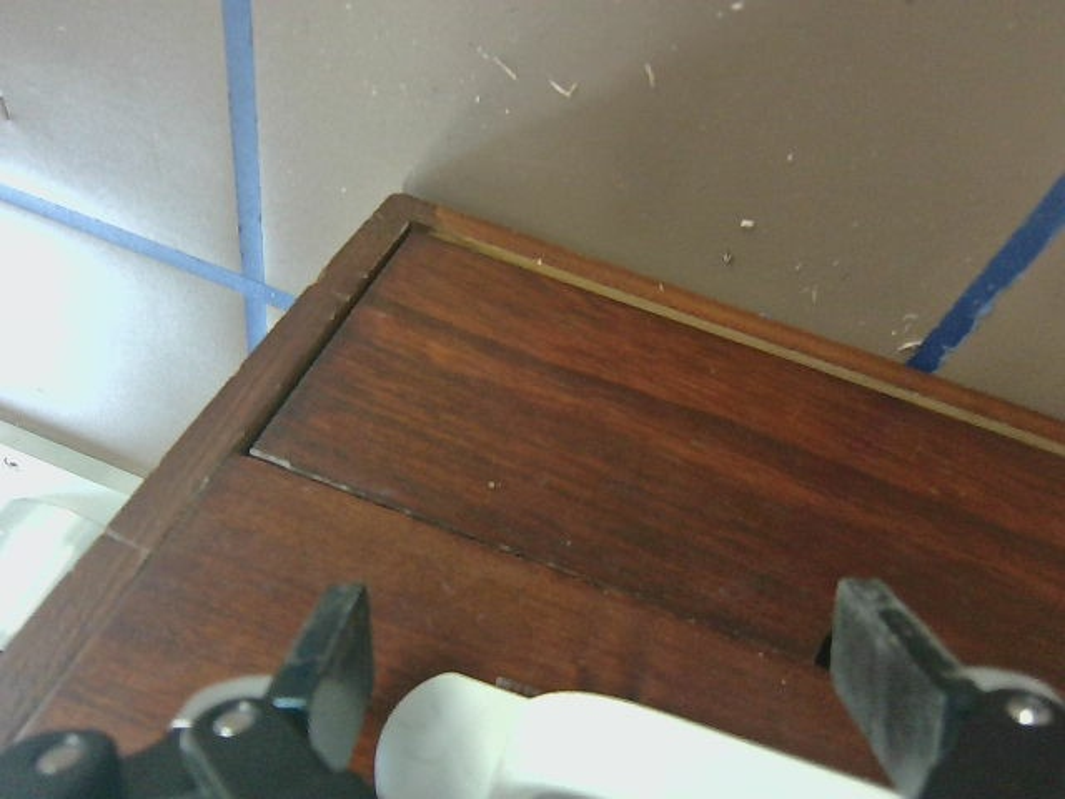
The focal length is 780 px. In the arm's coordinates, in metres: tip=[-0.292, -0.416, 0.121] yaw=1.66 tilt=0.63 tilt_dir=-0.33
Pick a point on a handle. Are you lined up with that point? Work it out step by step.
Handle: at (549, 739)
Where the gripper would land if lowered straight down: (700, 253)
Error right in the picture ≈ -0.004 m
Error up in the picture ≈ -0.018 m
Picture right, in the arm's axes = (cos(yaw), sin(yaw)) = (cos(1.66), sin(1.66)) = (-0.089, 0.996)
Picture up, in the arm's axes = (-sin(yaw), cos(yaw)) = (-0.996, -0.089)
Move = error right × picture right + error up × picture up = -0.004 × (-0.089, 0.996) + (-0.018) × (-0.996, -0.089) = (0.018, -0.002) m
Target = tip + move = (-0.292, -0.416) + (0.018, -0.002) = (-0.274, -0.418) m
Length of the move = √(0.018² + (-0.002)²) = 0.018 m
Lined up (within 0.02 m)? 0.018 < 0.02, so yes
